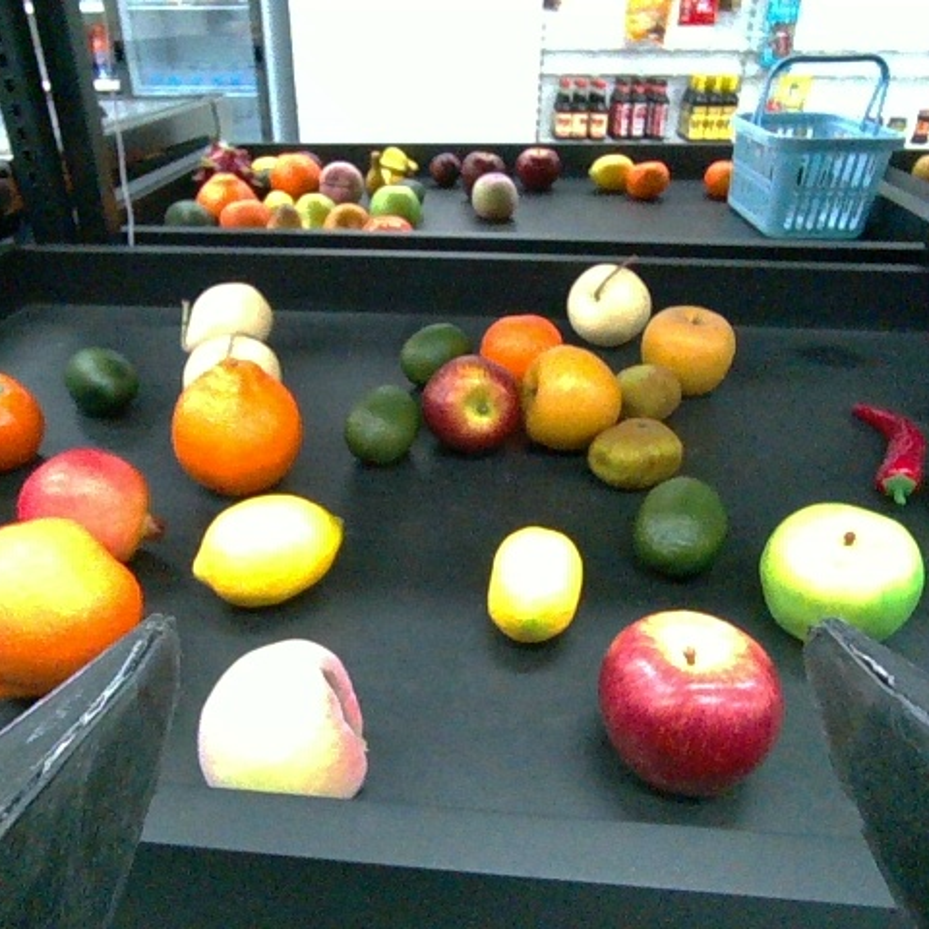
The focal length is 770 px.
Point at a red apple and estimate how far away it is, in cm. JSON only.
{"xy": [689, 699], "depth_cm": 33.8}
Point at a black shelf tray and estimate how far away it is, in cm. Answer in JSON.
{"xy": [444, 736], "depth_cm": 40.8}
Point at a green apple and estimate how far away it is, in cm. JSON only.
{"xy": [840, 569], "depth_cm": 43.0}
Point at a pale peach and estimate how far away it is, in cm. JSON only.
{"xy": [283, 722], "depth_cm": 33.5}
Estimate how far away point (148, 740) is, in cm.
9.0
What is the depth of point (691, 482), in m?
0.541
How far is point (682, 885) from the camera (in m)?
0.253
